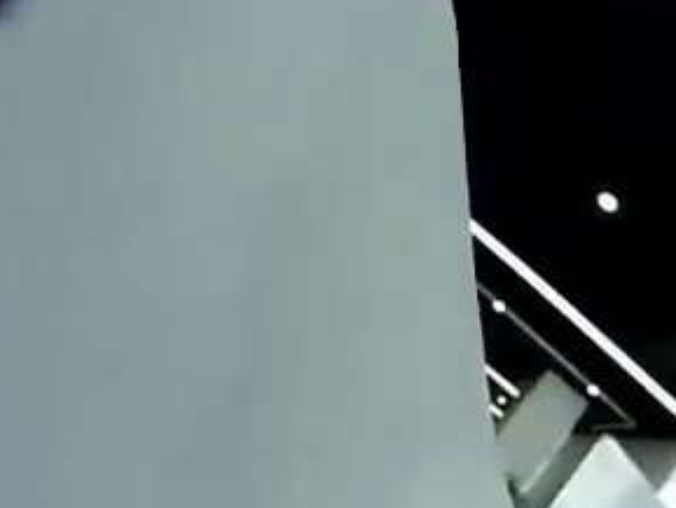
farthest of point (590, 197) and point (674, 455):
point (674, 455)
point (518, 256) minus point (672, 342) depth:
1.1 m
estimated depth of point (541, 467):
5.2 m
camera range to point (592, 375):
5.1 m
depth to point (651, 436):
4.6 m
